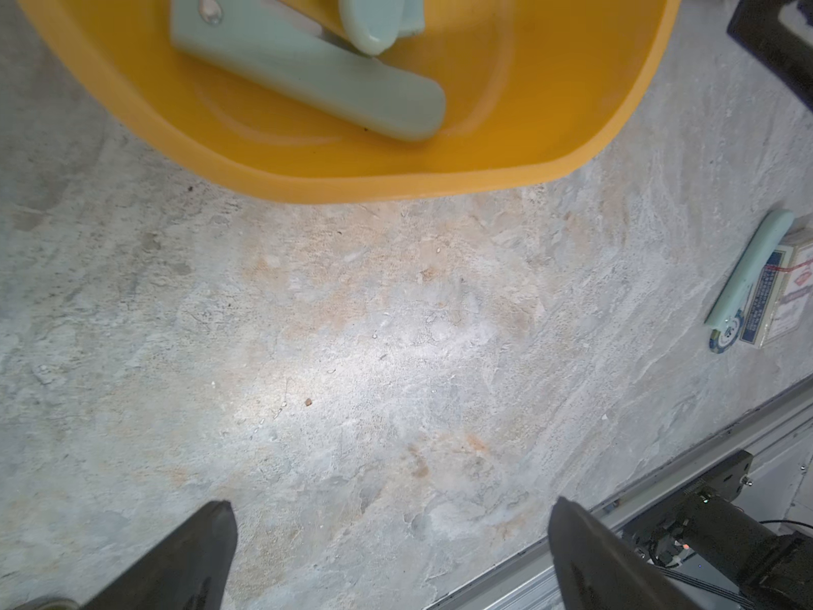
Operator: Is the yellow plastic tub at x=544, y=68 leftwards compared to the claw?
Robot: No
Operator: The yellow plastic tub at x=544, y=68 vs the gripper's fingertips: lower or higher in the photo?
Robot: Higher
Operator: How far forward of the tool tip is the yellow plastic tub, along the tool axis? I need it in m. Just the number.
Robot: 0.097
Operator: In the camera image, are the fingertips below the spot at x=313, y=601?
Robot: No
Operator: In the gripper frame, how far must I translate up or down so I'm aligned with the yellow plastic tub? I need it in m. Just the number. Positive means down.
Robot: -0.109
